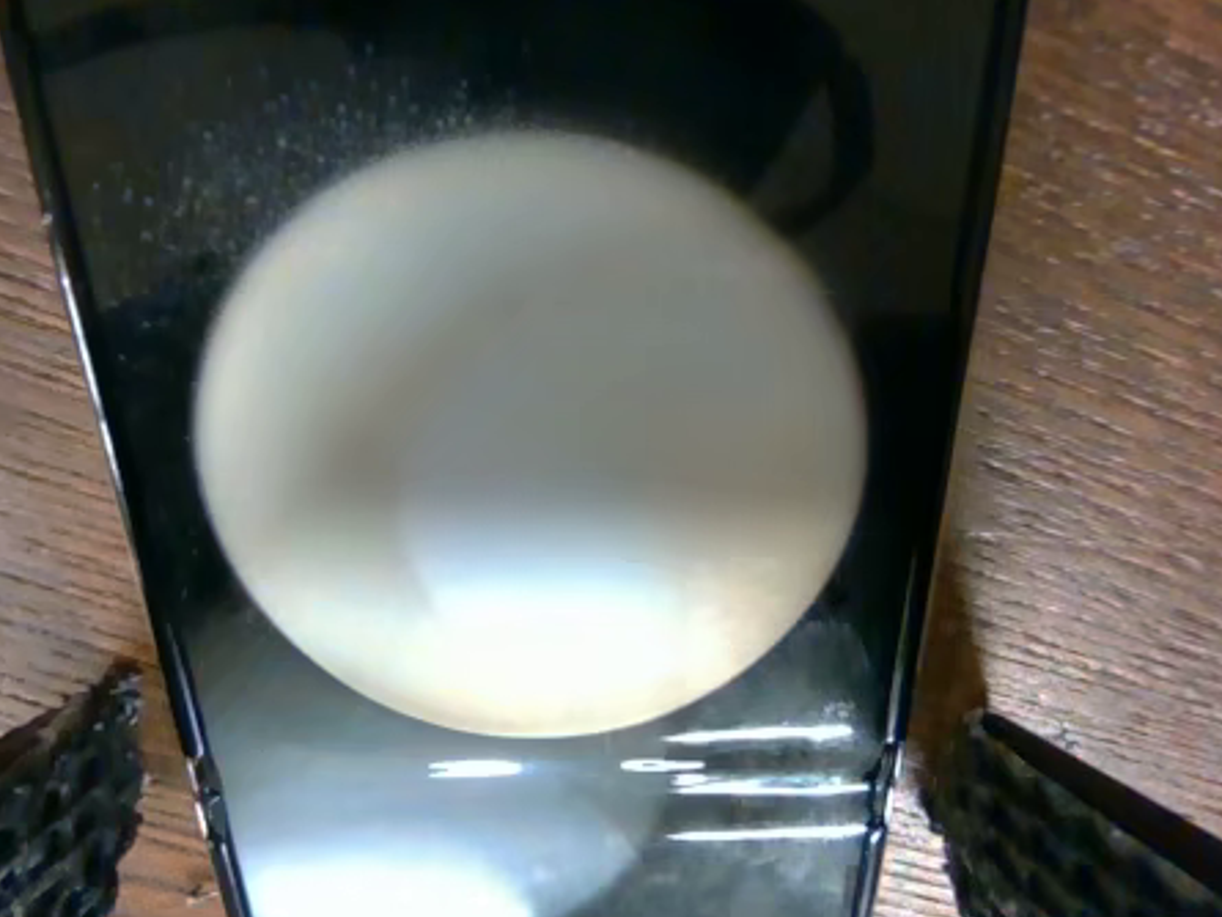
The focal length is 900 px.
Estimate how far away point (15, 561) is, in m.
0.092
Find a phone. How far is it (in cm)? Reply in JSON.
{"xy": [234, 67], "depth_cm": 7.0}
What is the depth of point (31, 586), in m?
0.093
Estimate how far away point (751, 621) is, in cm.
8.5
